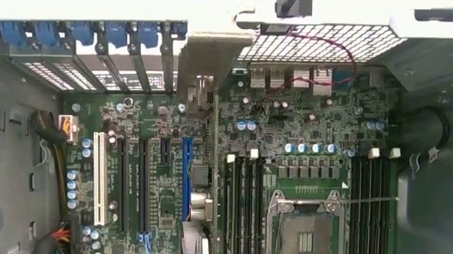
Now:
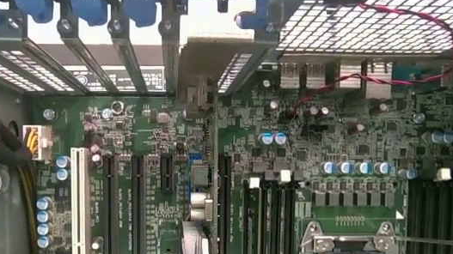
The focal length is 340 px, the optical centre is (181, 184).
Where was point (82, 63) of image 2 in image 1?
[106, 69]
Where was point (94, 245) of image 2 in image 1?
[111, 207]
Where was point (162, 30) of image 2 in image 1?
[162, 50]
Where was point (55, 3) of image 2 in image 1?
[94, 34]
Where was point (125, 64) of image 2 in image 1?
[136, 70]
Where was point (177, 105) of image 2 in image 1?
[174, 101]
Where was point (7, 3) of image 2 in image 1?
[63, 33]
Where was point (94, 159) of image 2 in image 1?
[110, 141]
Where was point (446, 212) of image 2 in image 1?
[380, 182]
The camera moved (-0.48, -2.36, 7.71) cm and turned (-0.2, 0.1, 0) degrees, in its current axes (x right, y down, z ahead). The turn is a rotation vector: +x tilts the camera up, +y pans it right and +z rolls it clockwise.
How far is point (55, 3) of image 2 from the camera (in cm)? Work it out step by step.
Same point in image 1: (94, 34)
Lens distortion: small
Corrected for the turn = (94, 34) rotated by (0.2, -0.1, 0) degrees = (93, 33)
Shift in x = 93 - 55 = 38 px
Pixels from centre = 93 - 181 = -88 px
Depth = (focal length × move right - pixels from centre × move ahead) / shift = (340 × (-0.48) - (-88) × 7.71) / 38 = (-163.2 - (-678.48)) / 38 = 515.28 / 38 = 13.6 cm
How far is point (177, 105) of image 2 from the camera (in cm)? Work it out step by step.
Same point in image 1: (174, 101)
Lens distortion: small
Corrected for the turn = (174, 101) rotated by (0.2, -0.1, 0) degrees = (173, 100)
Shift in y = 100 - 105 = -5 px, too small to triangulate
Depth ≈ 24.4 cm
